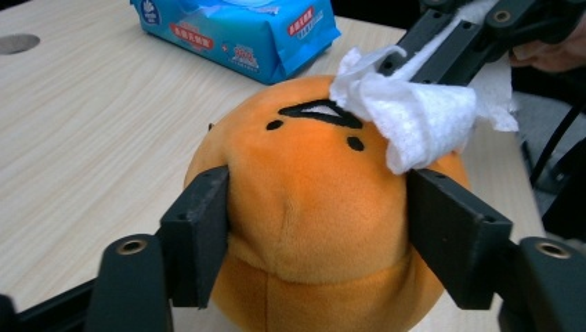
### Say the depth of point (420, 78).
a. 21.0 cm
b. 10.7 cm
c. 81.0 cm
d. 41.3 cm
b

### how much farther is point (286, 107) compared to the plush toy at (311, 201)
a. 1.2 cm
b. 4.6 cm
c. 8.9 cm
d. 2.3 cm
d

### Determine whether point (216, 205) is positioned at a distance of less than 4 cm from the camera.
a. No
b. Yes
a

### Estimate depth: the wipe at (413, 118).
a. 2.1 cm
b. 5.5 cm
c. 8.9 cm
d. 3.4 cm
c

### how far between the wipe at (413, 118) and point (420, 78)
a. 10.8 cm
b. 21.8 cm
c. 5.4 cm
d. 2.7 cm
d

### Answer this for the image: point (149, 32) closer to the camera than point (90, 127)?
a. Yes
b. No
b

### Tell me if point (460, 271) is nearer to the camera than 5 cm.
a. Yes
b. No
b

### how far is the plush toy at (311, 201) from point (162, 179) in real life
a. 16.7 cm
b. 10.9 cm
c. 25.5 cm
a

